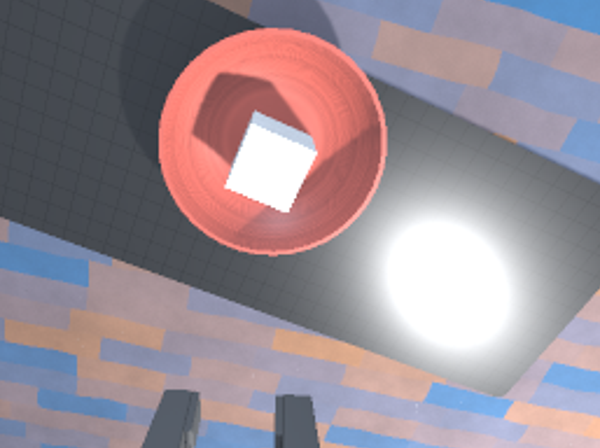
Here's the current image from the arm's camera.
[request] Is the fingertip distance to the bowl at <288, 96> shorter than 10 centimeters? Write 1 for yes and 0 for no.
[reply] 0
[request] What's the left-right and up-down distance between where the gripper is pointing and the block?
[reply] Right: 0.7 centimeters; up: 2.3 centimeters
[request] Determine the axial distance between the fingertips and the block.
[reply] Roughly 18.1 centimeters
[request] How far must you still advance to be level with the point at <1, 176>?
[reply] Roughly 22.5 centimeters
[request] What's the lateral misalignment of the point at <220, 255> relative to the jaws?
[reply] Left: 3.6 centimeters
